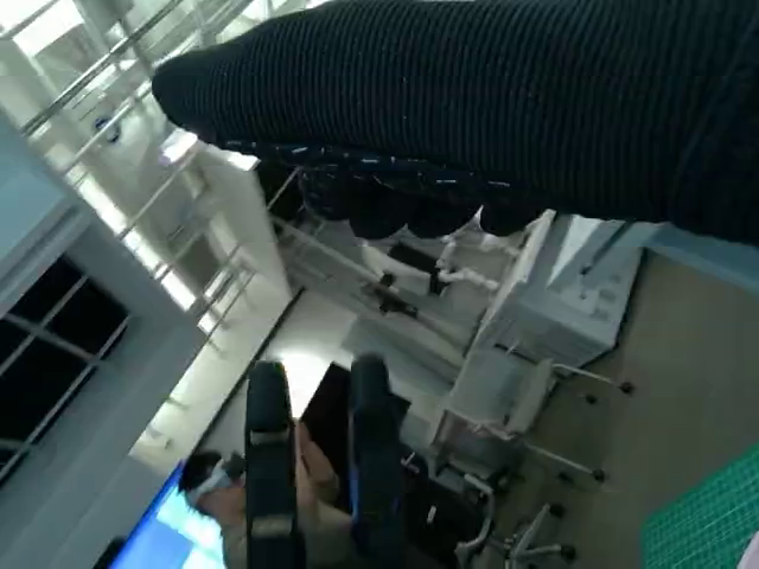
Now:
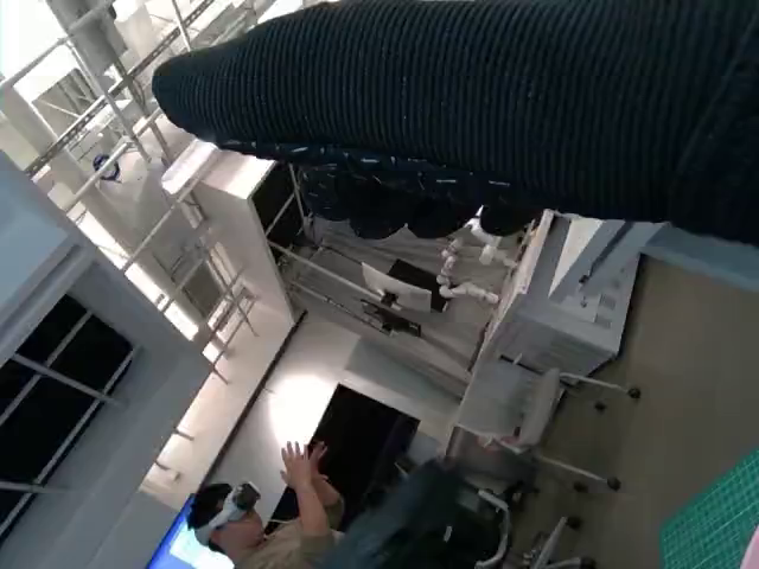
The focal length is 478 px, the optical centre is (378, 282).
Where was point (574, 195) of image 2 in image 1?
on the gripper
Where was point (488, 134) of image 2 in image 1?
on the gripper
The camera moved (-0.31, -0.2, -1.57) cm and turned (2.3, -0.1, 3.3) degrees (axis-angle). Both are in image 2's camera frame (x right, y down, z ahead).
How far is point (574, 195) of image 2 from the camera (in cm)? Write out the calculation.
In image 1: it moves with the camera, so can't triangulate
Depth by eye ≈ 7.0 cm
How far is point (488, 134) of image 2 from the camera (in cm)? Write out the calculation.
In image 1: it moves with the camera, so can't triangulate
Depth by eye ≈ 7.0 cm
